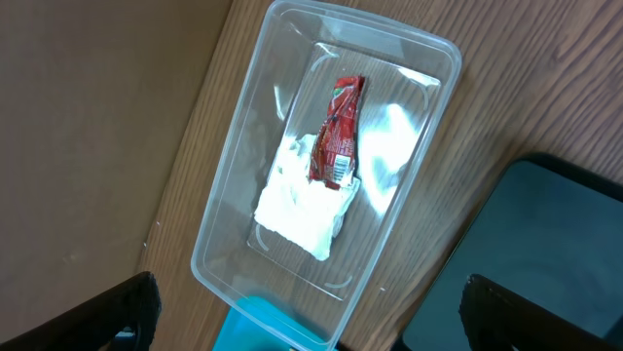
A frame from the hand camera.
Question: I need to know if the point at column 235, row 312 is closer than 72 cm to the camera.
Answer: Yes

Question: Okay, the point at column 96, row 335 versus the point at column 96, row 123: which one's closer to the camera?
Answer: The point at column 96, row 335

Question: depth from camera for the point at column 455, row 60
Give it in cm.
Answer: 24.4 cm

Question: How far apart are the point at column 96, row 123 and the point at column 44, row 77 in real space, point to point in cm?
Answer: 7.2 cm

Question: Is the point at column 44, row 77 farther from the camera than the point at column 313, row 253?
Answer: No

